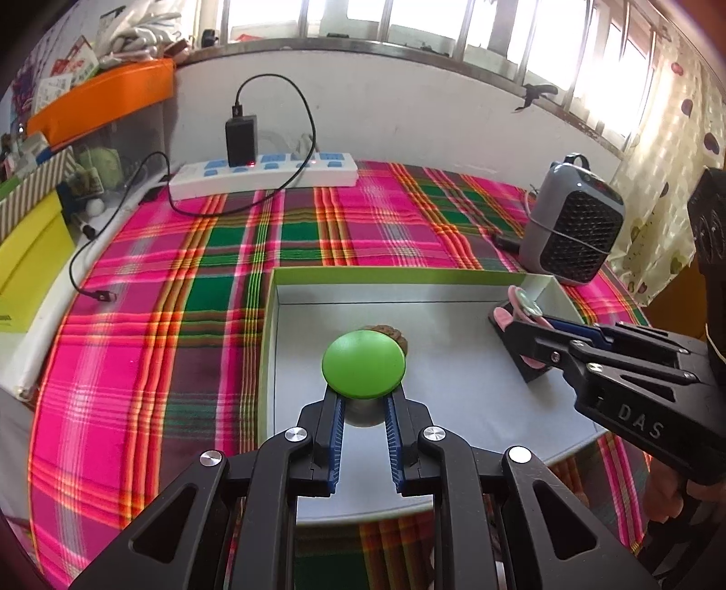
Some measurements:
If I'm looking through this camera, how far away is the spot at pixel 511,443 in centimeters?
14.6
whats closer to the camera the spot at pixel 347,395 or the spot at pixel 219,399
spot at pixel 347,395
Could you estimate how far the spot at pixel 456,150 is from the camera in centimeters?
45.9
Who is nearer to the camera, the spot at pixel 226,129 or the spot at pixel 188,342?
spot at pixel 188,342
Estimate how far from the lens the spot at pixel 588,291 is. (in centimeters)
27.5
